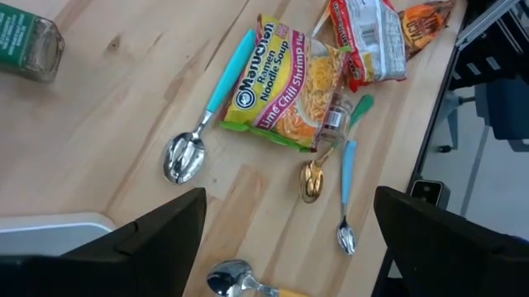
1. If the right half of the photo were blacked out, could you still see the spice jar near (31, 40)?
yes
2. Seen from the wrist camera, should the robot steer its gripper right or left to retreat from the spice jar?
right
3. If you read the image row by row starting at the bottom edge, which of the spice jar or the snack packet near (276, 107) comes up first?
the snack packet
